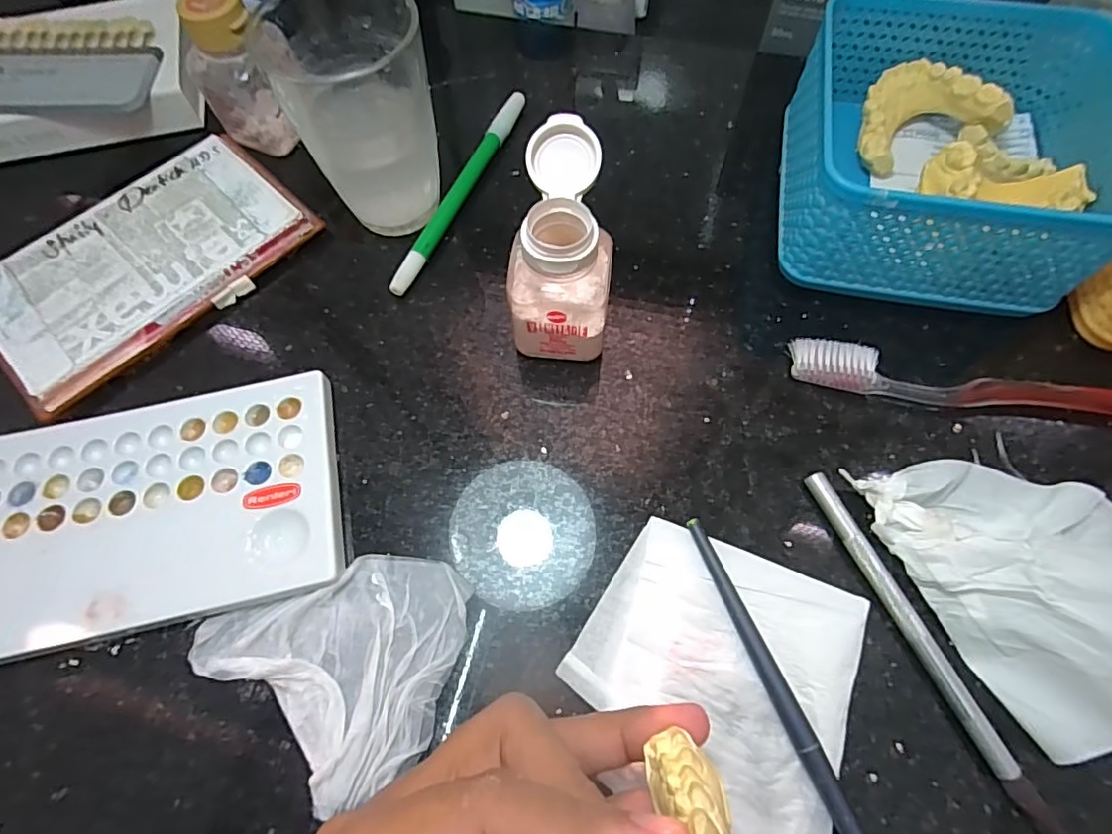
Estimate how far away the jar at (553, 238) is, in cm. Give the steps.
Edge pixels: (570, 114), (553, 360)
Actual size parallel to the image plane: about 10.5 cm
Size in the image = sqrt((570 - 553)^2 + (360 - 114)^2) = 247 px
Focal length: about 560 px
Distance = focal length * actual size / size in the image = 560 * 10.5 / 247 = 23.8 cm
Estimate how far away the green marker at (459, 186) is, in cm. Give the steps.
Edge pixels: (523, 92), (392, 295)
Actual size parallel to the image plane: about 12.8 cm
Size in the image = sqrt((523 - 392)^2 + (295 - 92)^2) = 242 px
Distance = focal length * actual size / size in the image = 560 * 12.8 / 242 = 29.6 cm
